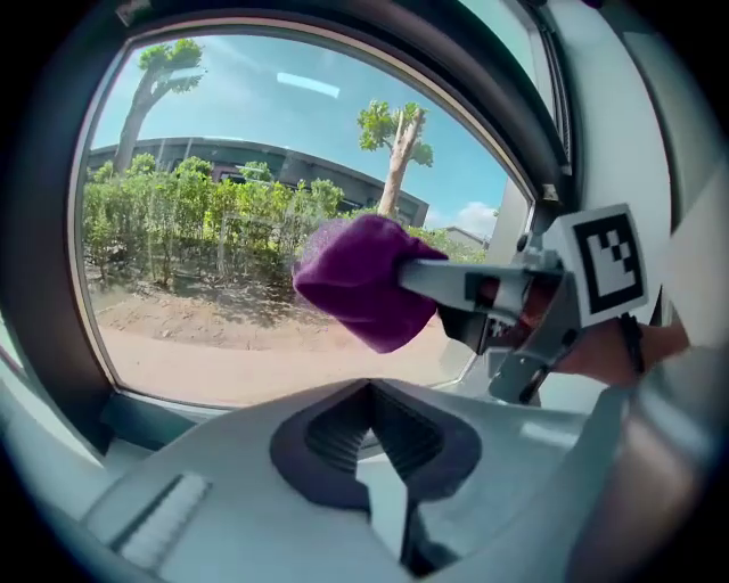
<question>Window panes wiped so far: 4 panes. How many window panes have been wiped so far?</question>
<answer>So far, 4 panes have been wiped.</answer>
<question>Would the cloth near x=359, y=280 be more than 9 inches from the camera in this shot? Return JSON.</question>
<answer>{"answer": false}</answer>
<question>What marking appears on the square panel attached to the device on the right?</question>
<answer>The panel bears a black and white fiducial marker with a blocky square pattern.</answer>
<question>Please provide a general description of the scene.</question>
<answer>A gripper is holding a piece of fabric against a window with a dark frame. Through the glass, a hedge, trees, a building and a blue sky are visible. Part of another gripper-like device appears in the foreground.</answer>
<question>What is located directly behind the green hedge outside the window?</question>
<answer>A low building.</answer>
